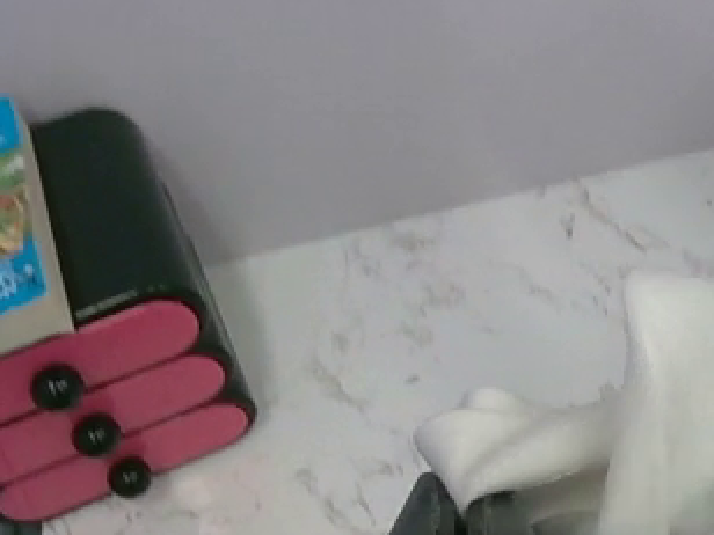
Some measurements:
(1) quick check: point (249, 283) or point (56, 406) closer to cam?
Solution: point (56, 406)
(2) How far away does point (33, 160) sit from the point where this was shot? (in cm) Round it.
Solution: 63
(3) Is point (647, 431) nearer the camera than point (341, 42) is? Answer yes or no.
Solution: yes
